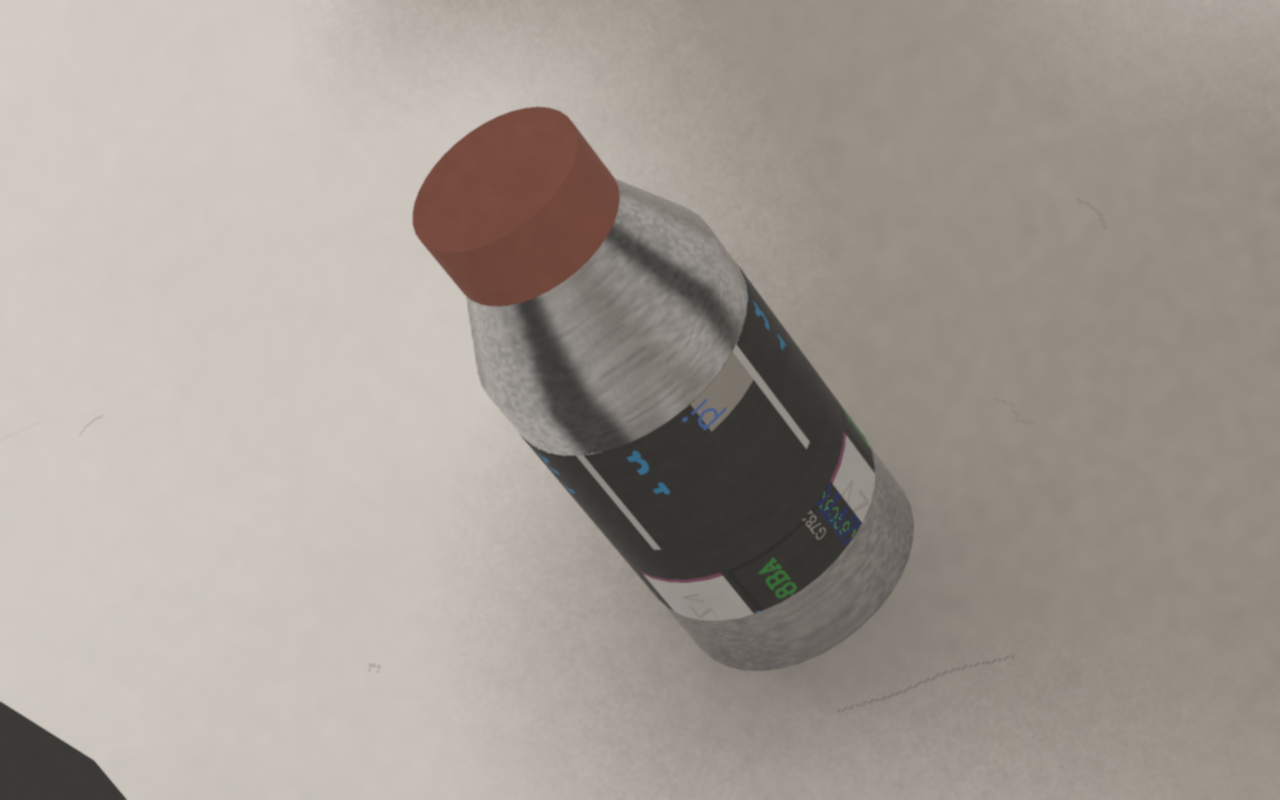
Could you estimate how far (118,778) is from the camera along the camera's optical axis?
2.052ft

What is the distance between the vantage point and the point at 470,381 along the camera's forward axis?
649 millimetres

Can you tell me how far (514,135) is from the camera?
0.510 metres

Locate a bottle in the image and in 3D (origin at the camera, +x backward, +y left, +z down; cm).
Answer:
(664, 394), at (-51.0, -0.4, -0.1)

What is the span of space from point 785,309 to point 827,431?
0.080 m

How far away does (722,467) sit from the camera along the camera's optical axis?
20.51 inches

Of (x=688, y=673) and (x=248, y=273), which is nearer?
(x=688, y=673)

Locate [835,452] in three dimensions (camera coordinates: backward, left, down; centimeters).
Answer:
(-53.8, -3.2, 0.9)

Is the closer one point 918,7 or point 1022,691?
point 1022,691

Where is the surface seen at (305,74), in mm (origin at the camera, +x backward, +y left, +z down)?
(-758, 78, -76)

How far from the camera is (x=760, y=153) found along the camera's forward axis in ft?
2.128

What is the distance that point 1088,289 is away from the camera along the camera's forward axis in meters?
0.574

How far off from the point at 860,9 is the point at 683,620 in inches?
6.45

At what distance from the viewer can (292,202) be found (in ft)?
2.379

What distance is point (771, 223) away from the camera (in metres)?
0.633

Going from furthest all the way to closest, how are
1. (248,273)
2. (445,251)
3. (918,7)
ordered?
(248,273) → (918,7) → (445,251)

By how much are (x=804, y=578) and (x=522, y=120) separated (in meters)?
0.091

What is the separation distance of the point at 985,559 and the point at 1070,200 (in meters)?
0.081
